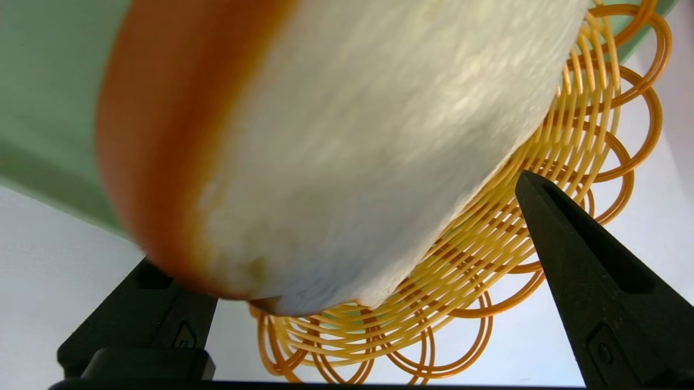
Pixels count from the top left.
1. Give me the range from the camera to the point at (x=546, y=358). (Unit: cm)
30.8
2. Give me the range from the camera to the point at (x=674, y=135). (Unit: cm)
25.1
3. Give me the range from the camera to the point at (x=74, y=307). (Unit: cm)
13.8
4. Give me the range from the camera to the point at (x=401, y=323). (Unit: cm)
15.6
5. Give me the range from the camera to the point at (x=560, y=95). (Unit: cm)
15.1
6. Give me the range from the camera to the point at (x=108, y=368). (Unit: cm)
5.5
